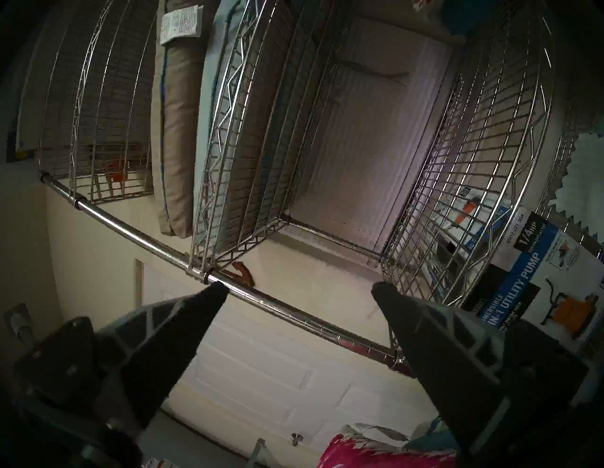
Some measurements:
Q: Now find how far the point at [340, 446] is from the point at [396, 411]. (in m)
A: The distance is about 1.016 m.
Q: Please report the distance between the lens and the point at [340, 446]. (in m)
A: It's roughly 0.293 m from the lens.
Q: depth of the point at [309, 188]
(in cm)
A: 88.9 cm from the camera.
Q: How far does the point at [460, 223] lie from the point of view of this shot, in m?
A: Maybe 0.367 m.
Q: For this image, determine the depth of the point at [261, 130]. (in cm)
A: 41.6 cm.
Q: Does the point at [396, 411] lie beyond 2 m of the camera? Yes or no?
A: No
